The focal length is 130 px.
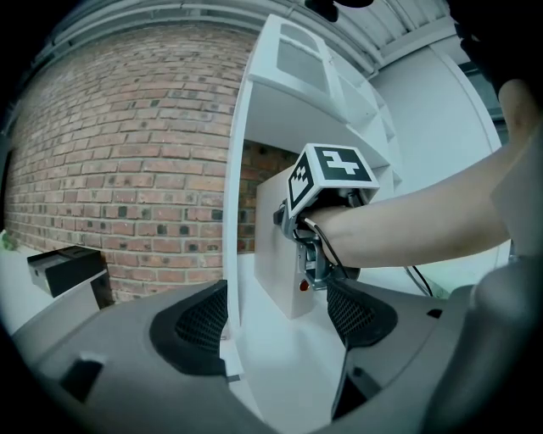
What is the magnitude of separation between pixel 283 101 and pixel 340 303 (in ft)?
1.269

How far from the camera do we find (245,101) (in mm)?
191

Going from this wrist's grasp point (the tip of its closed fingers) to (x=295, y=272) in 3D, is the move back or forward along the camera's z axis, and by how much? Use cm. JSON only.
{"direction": "forward", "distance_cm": 11.7}

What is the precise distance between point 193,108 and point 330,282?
28.02 inches

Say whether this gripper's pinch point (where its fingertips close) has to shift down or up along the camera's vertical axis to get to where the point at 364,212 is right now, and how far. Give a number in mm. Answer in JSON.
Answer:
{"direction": "up", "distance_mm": 57}

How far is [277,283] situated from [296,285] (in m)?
0.065

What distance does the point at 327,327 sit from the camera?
0.665 ft

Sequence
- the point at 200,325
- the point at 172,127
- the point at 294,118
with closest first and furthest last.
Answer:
the point at 200,325 < the point at 294,118 < the point at 172,127

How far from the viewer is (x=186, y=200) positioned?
1.347ft

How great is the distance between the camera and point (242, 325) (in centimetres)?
20.4

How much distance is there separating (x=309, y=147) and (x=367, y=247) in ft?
0.371

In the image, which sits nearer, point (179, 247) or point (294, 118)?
point (294, 118)

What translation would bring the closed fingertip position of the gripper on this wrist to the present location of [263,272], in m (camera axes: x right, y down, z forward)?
(-0.044, 0.109, 0.244)

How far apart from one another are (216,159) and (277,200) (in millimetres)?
334

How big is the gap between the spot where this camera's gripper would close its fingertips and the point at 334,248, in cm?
5.6

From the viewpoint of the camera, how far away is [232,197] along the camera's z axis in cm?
19.1

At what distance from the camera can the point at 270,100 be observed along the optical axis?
0.826ft

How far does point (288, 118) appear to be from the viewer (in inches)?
12.43

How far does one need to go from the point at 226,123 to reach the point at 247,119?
214 mm

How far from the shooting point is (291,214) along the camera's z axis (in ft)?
0.501

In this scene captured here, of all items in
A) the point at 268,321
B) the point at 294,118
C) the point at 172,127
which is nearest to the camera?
the point at 268,321

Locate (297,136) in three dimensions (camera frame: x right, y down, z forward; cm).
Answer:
(7.4, -28.2, 40.1)

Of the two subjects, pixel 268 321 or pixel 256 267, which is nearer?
pixel 268 321

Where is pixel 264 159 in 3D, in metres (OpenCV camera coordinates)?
(-0.051, -0.250, 0.532)

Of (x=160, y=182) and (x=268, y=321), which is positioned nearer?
(x=268, y=321)

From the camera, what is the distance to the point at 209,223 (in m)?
0.448

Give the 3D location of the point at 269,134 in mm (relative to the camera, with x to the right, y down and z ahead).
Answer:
(-23, -286, 400)
